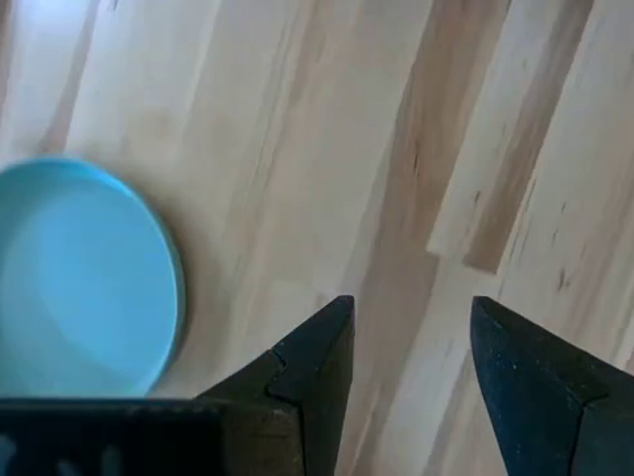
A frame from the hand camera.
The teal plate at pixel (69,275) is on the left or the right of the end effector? Left, as far as I can tell.
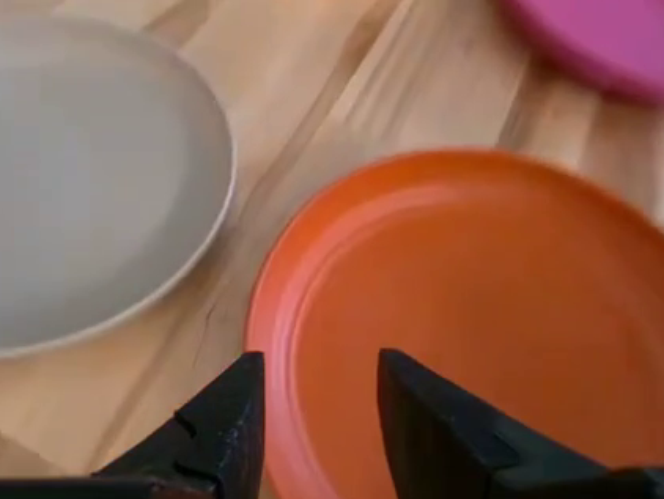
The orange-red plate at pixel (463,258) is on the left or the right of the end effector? Right, as far as I can tell.
